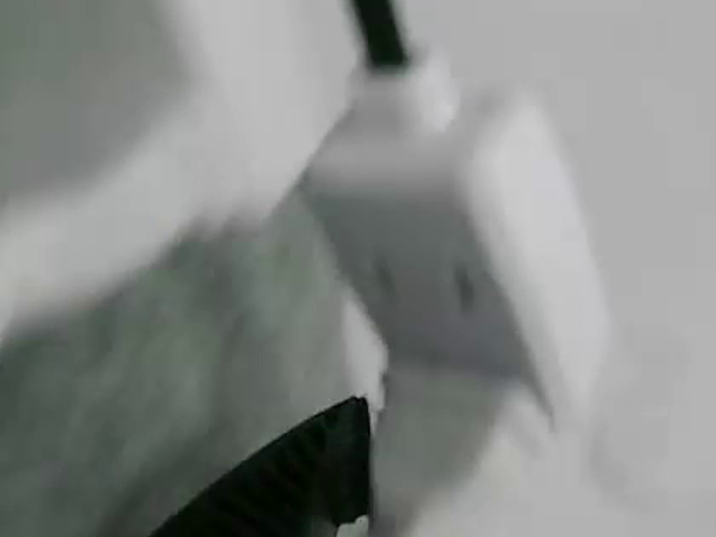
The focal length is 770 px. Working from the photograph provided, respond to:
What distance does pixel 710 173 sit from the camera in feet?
0.87

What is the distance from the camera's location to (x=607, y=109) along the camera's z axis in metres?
0.26

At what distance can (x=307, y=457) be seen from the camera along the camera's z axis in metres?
0.11

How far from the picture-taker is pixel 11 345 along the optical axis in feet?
0.39

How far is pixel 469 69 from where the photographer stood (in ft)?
0.82

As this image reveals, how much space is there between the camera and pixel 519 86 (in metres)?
0.25

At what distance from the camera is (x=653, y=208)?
0.27 m
